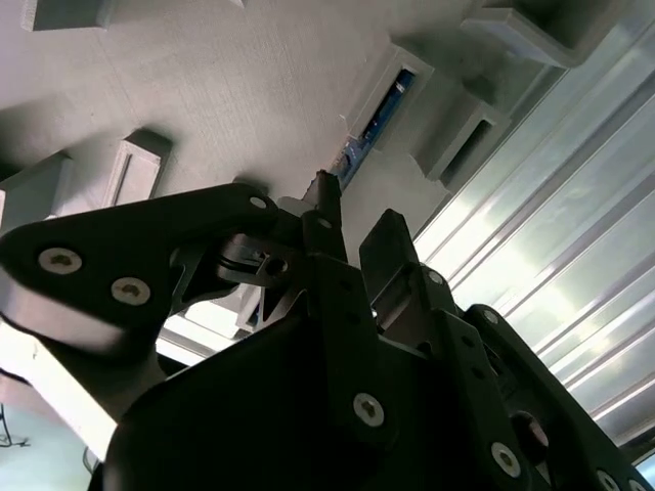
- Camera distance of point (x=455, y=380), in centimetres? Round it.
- 8 cm from the camera.
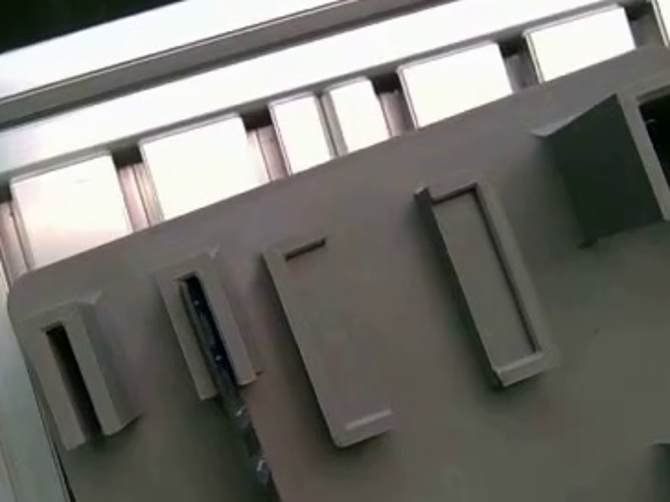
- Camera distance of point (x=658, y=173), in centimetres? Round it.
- 18 cm from the camera.
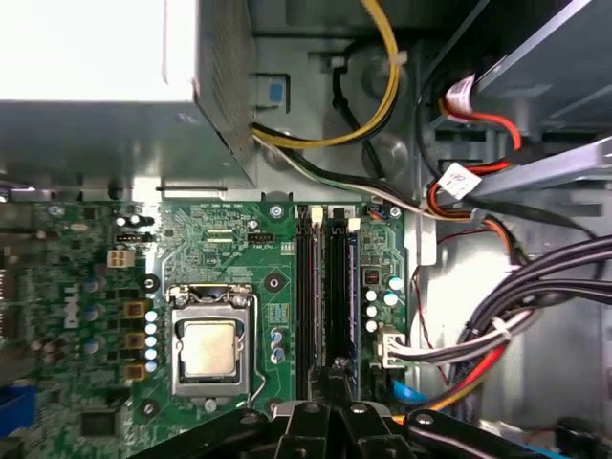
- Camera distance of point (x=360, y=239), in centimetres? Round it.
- 21 cm from the camera.
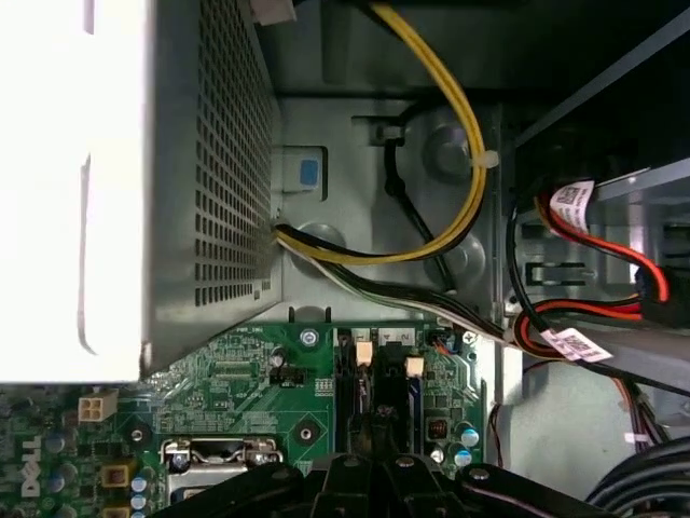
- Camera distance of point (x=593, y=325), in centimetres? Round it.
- 14 cm from the camera.
